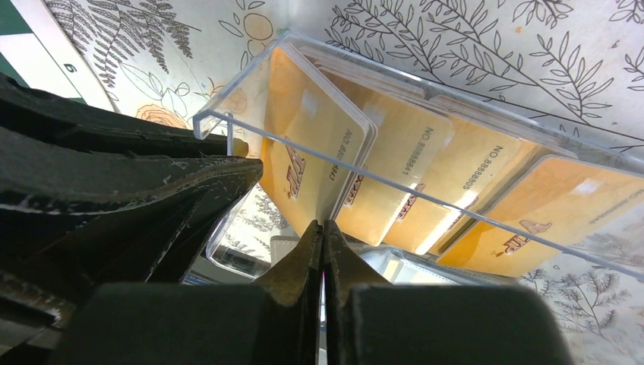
Question: teleop check: sideways distance from claw to the card near (571, 195)?
Answer: It's 10.4 cm to the right.

